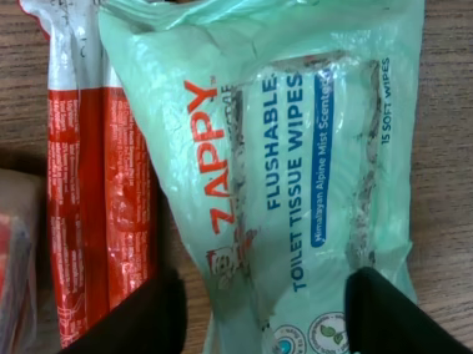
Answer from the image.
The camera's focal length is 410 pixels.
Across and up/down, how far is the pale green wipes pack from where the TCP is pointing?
0 millimeters right; 49 millimeters up.

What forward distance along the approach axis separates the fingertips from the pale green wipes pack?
Around 13 millimeters.

